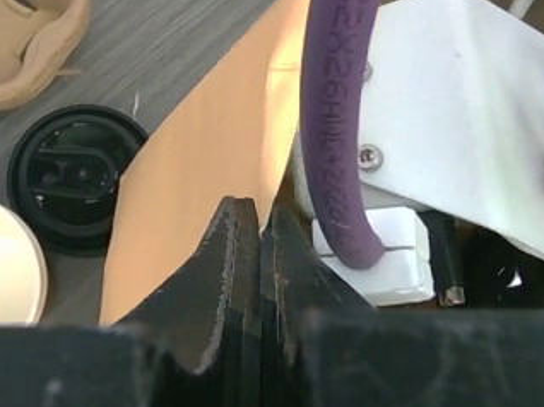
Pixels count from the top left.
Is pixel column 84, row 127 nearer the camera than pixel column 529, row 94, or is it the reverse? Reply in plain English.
Closer: pixel column 529, row 94
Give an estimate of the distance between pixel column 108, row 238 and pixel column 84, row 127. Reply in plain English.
Estimated: 65 millimeters.
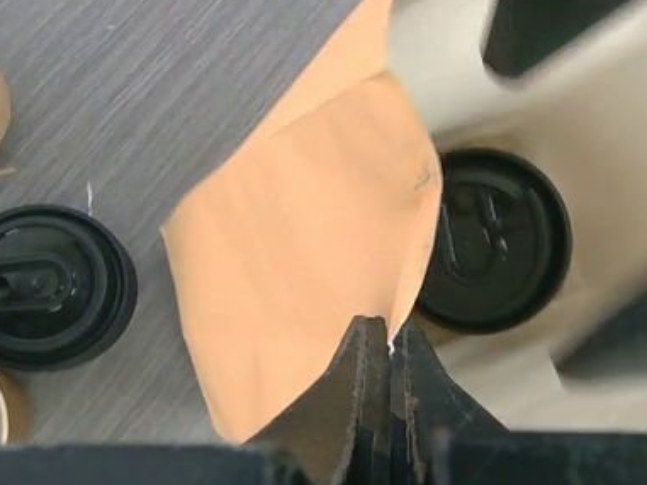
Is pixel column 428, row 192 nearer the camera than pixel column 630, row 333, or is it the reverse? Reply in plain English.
Closer: pixel column 630, row 333
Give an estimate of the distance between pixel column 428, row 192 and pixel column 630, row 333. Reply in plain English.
Estimated: 48 millimeters.
